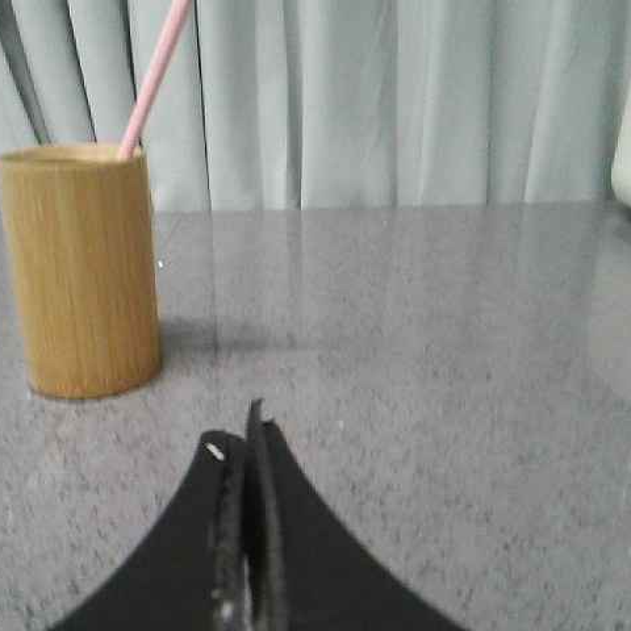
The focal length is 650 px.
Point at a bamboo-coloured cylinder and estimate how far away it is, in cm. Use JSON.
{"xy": [78, 213], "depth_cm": 33.0}
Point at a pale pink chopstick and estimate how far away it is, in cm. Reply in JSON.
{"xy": [171, 40], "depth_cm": 31.4}
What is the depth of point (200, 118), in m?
0.741
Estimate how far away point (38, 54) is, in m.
0.718
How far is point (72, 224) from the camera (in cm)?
33.1
